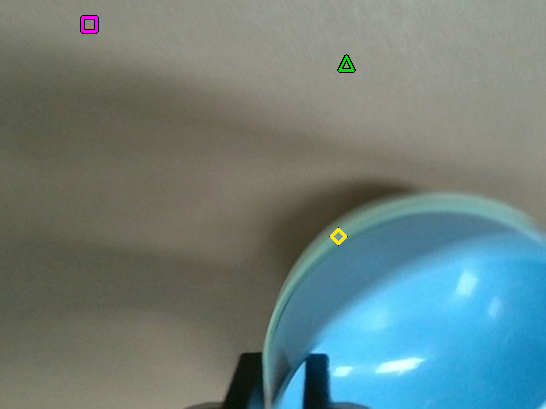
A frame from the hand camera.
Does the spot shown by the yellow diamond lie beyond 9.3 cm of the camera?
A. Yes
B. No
A

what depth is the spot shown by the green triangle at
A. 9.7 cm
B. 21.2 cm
B

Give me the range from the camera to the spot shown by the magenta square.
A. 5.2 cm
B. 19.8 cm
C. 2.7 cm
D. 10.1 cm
B

